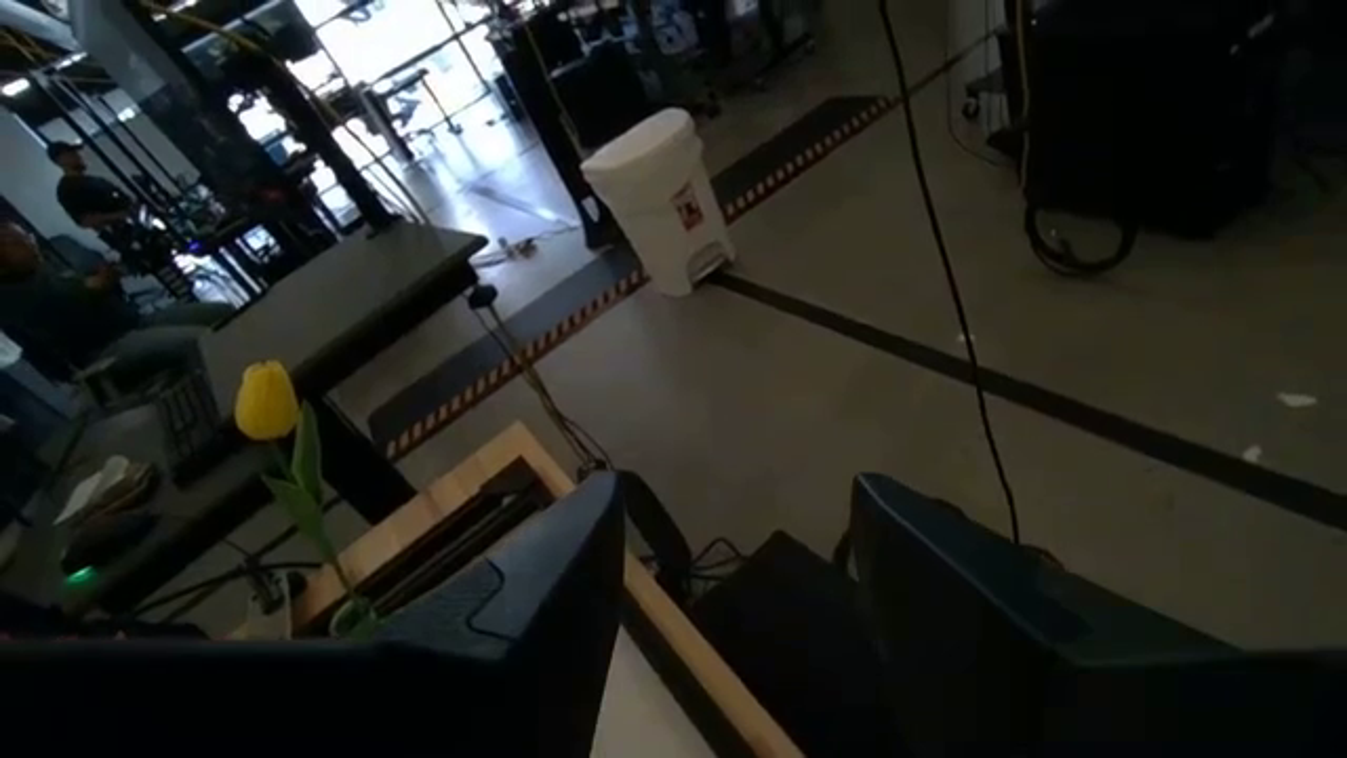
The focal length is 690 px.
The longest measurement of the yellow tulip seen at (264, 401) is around 4.7 cm.
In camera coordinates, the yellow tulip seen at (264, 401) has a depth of 40.7 cm.
